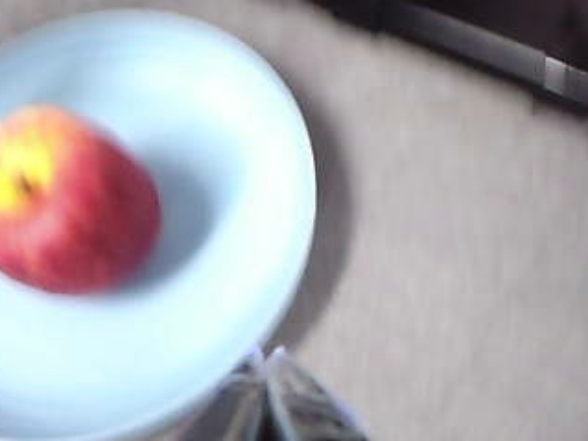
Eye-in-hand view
camera to the blue plate near x=218, y=146 distance pls
Report lengths in centimeters. Roughly is fine.
Answer: 37
What's the depth of the spot at x=461, y=323 in this frame, in centimeters? Roughly is fine.
Answer: 32
distance camera the spot at x=168, y=355
Report lengths in centimeters. Roughly is fine.
Answer: 33
What's the z-distance of the spot at x=172, y=17 from the camera, in centimeters? Roughly is fine.
Answer: 42
How far away from the viewer does the spot at x=4, y=183 sit, in centimeters? Roughly is fine.
Answer: 30
